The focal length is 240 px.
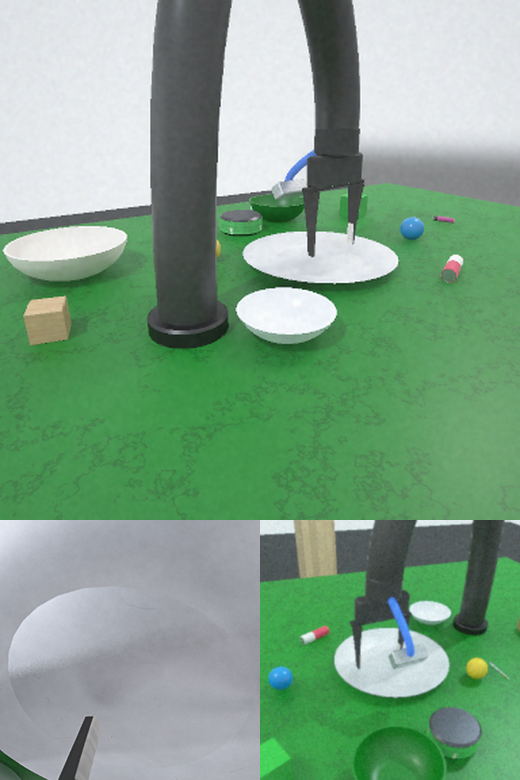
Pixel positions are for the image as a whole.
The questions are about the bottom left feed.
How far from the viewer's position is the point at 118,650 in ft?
0.346

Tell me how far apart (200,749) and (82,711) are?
3.16 inches

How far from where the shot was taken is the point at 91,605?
0.095 meters

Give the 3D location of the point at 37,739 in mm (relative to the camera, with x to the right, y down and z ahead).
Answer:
(-71, 65, 160)

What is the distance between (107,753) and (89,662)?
0.272ft

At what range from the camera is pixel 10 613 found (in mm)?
100

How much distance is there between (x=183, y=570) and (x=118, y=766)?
154 mm

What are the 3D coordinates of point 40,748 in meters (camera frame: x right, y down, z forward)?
(-0.071, 0.073, 0.164)

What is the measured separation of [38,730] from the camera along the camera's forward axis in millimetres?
156

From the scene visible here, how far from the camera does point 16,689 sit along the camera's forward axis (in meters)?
0.135

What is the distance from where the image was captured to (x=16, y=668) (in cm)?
12.4

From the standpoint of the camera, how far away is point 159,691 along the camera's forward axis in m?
0.116

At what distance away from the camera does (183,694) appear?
11.5 centimetres

